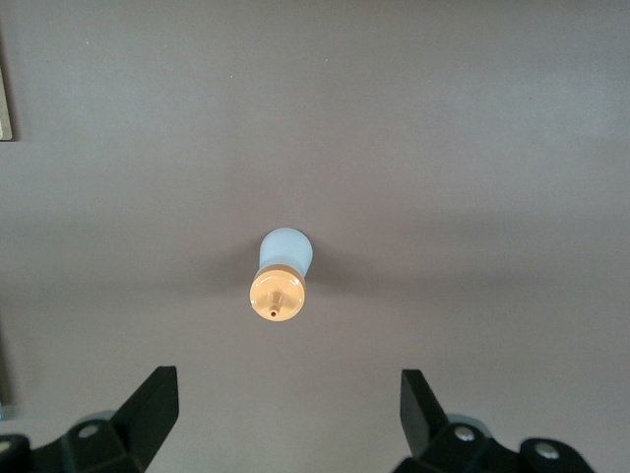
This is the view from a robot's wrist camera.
how far between point (63, 188) and point (541, 40)
[centimetres] 63.6cm
Does point (458, 149) or point (276, 402) sit farther from the camera? point (276, 402)
Estimate the camera's range to point (541, 40). [centimetres] 46.5cm
Find the distance between point (3, 257) and the camera. [centimetres] 51.3cm
How far do you reckon point (3, 257) is from point (506, 200)? [centimetres] 68.6cm
Tell me the distance from the viewpoint to point (474, 328). [centimetres] 55.2cm
How far back from the lens is point (506, 200)? [centimetres] 51.0cm
